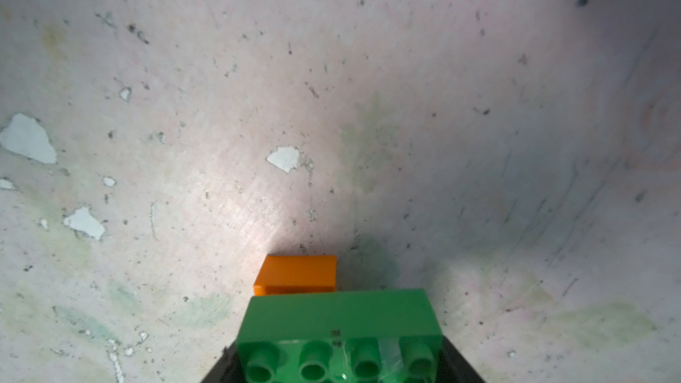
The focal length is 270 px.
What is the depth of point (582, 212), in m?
0.11
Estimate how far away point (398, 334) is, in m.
0.08
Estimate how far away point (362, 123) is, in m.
0.10
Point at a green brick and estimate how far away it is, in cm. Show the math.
Location: (336, 320)
Edge pixels: (240, 357), (439, 350)
Apparent size = √((439 − 240)² + (357 − 350)²) = 199 px
Actual size ≈ 6.1 cm
Distance from the camera = focal length × actual size / apparent size = 270 × 6.1 / 199 = 8.3 cm
